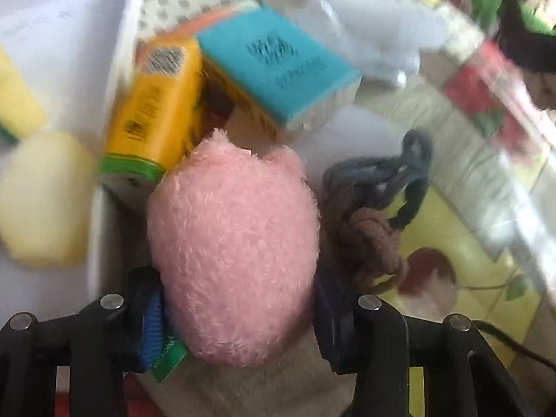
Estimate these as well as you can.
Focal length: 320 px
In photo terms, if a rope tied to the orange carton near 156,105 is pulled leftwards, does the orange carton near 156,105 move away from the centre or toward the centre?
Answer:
away from the centre
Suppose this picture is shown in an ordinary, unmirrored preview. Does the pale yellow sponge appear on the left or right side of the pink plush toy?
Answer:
left
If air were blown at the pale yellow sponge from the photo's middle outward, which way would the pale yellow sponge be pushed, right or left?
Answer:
left
